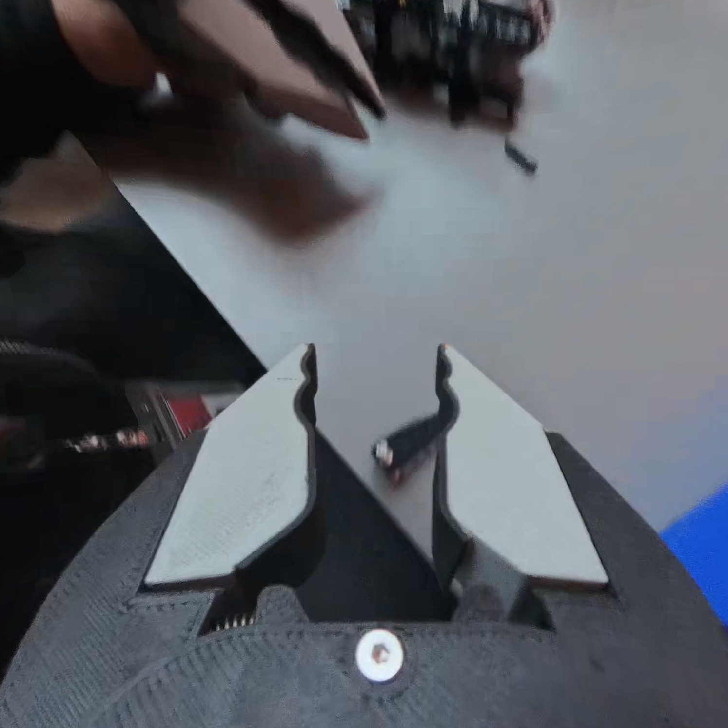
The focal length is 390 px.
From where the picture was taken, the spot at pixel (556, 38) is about 28.9 centimetres away.
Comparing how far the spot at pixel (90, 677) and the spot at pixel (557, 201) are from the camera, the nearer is the spot at pixel (90, 677).
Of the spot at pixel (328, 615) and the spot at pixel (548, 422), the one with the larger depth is the spot at pixel (328, 615).
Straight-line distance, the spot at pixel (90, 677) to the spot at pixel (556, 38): 40.1 centimetres.
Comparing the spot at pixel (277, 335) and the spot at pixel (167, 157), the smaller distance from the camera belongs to the spot at pixel (277, 335).
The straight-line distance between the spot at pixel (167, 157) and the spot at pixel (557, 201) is 25.6 centimetres.
